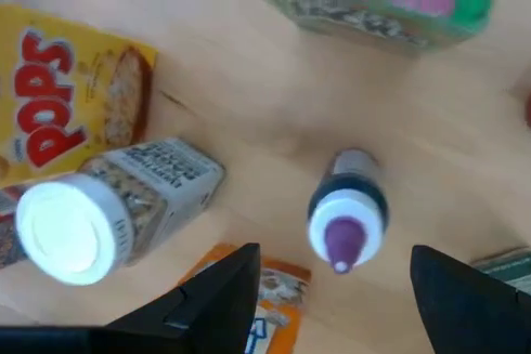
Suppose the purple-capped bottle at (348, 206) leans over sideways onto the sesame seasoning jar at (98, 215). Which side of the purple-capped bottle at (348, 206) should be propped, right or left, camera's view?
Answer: Left.
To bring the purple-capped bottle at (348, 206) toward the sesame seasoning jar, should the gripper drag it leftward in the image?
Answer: Yes.
